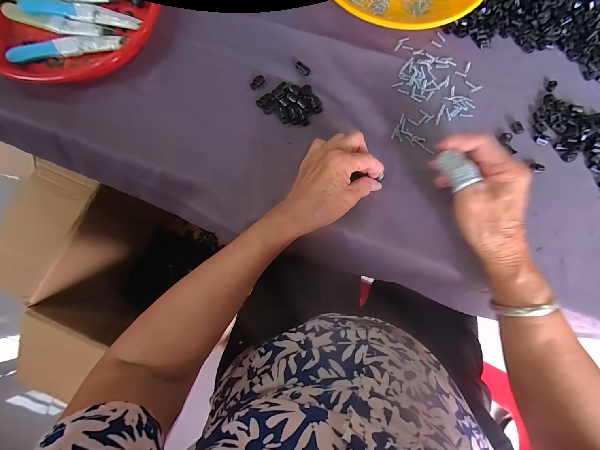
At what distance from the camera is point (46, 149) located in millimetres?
396

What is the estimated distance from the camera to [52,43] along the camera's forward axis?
355 mm

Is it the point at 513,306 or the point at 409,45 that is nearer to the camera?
the point at 513,306

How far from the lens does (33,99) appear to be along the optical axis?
35.1 centimetres

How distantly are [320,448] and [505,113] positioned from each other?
1.400 ft

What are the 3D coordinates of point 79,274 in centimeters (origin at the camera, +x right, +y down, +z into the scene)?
(-48.5, 10.8, 58.9)

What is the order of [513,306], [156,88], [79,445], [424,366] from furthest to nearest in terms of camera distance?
1. [156,88]
2. [424,366]
3. [513,306]
4. [79,445]

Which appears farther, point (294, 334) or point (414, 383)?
point (294, 334)

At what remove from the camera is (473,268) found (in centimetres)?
32.3

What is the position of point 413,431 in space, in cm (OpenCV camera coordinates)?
(9.6, 17.5, 23.3)

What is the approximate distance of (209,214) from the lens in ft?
1.124

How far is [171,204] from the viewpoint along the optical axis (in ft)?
1.193

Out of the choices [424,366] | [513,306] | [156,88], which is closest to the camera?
[513,306]

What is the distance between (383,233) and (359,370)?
15.2 centimetres

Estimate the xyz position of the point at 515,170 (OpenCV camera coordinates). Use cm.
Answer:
(19.6, -5.0, 24.5)

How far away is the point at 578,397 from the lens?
23.4cm

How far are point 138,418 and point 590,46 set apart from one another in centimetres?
67.3

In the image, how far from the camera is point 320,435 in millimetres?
195

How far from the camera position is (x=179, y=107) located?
344 mm

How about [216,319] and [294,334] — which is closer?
[216,319]

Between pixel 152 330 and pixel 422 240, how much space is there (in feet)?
1.019

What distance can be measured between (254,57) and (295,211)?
0.234 meters

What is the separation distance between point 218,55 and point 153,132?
13.7cm
